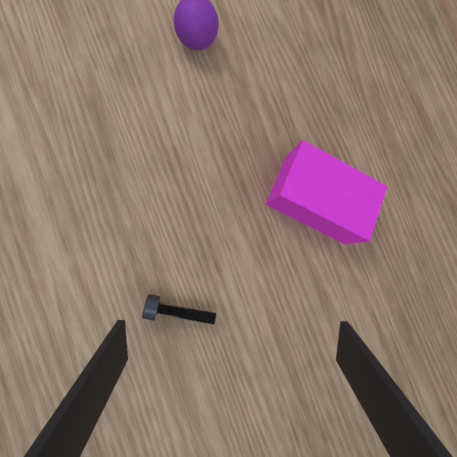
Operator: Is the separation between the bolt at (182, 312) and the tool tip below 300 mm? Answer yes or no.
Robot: yes
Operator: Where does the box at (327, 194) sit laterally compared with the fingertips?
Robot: right by 82 mm
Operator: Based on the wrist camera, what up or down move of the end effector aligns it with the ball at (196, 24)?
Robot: up by 180 mm
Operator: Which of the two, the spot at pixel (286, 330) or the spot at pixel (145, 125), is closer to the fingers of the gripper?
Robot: the spot at pixel (286, 330)
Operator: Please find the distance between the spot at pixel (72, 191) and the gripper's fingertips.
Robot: approx. 187 mm
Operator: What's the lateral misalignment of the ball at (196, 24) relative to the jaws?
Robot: left by 27 mm
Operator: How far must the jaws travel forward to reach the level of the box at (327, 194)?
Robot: approx. 132 mm
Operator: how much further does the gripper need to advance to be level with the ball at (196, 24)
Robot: approx. 165 mm
